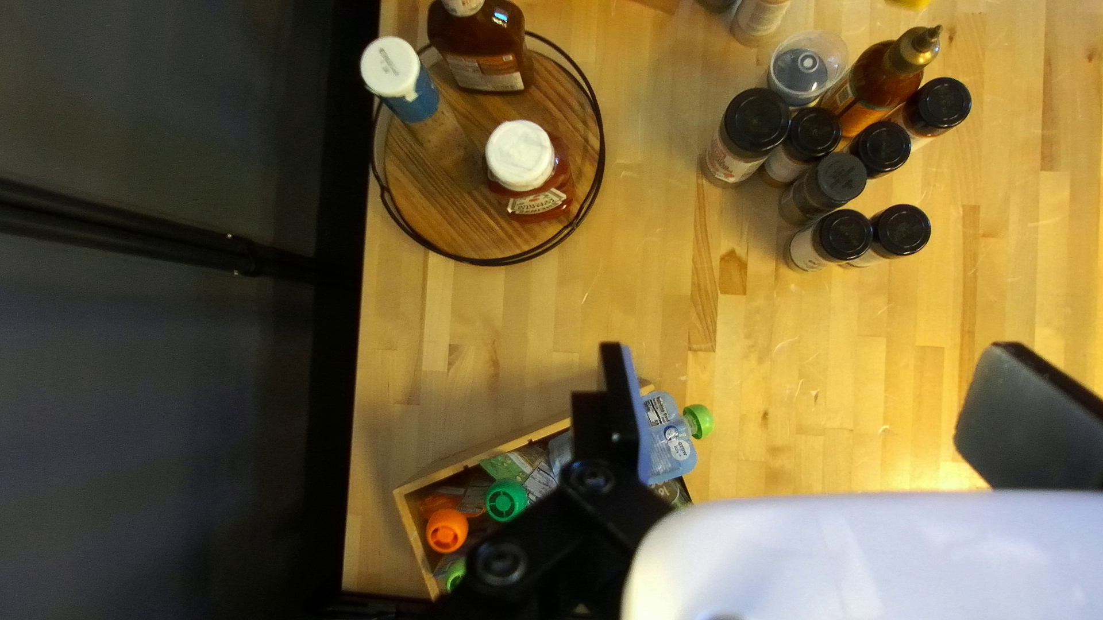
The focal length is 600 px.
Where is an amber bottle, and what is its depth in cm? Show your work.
Location: (477, 26)
Edge pixels: (434, 46), (525, 46)
Apparent span = 525 - 434 = 91 px
Real span ~ 8.1 cm
Distance from the camera = focal length * real span / apparent span = 600 * 8.1 / 91 = 53.4 cm
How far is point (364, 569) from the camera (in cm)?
65.3
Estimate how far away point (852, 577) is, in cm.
7.0
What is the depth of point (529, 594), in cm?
9.3
